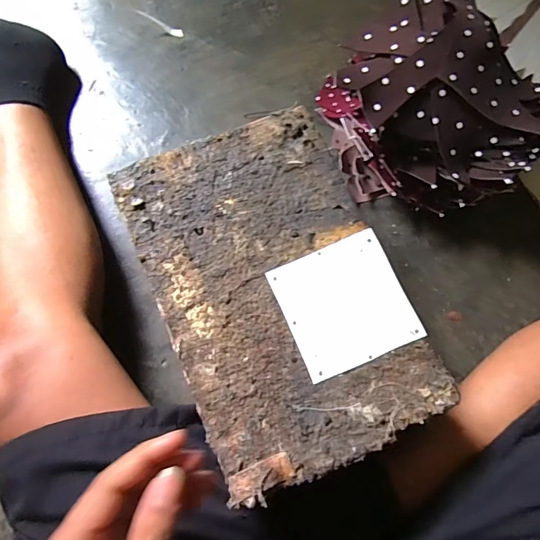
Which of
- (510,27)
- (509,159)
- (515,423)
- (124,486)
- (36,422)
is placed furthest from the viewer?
(510,27)

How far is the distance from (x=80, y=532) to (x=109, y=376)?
0.168m

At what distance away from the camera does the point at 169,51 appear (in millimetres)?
610

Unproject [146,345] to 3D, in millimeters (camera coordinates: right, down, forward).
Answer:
(-150, 92, 503)

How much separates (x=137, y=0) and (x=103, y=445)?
63.0cm

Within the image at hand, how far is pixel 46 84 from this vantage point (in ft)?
1.753

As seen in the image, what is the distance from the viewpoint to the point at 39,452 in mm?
321

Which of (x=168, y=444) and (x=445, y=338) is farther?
(x=445, y=338)

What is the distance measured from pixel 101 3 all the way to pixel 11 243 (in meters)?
0.428

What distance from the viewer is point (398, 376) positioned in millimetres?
334

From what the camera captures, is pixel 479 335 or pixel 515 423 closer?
pixel 515 423

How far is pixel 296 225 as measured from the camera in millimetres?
364

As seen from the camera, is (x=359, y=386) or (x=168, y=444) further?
(x=359, y=386)

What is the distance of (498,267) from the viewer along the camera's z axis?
0.532m

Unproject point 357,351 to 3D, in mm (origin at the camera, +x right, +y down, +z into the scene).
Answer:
(72, 66, 338)

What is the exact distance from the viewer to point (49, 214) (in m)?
0.451

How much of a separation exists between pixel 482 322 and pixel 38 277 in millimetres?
514

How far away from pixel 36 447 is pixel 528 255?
581 millimetres

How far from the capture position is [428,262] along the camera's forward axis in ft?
1.741

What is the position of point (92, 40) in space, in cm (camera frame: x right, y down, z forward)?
(-26.3, -34.0, 61.1)

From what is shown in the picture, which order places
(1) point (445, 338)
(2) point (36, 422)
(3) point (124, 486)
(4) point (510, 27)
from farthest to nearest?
(4) point (510, 27)
(1) point (445, 338)
(2) point (36, 422)
(3) point (124, 486)

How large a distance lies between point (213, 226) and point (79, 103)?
0.374 metres

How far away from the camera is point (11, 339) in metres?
0.373
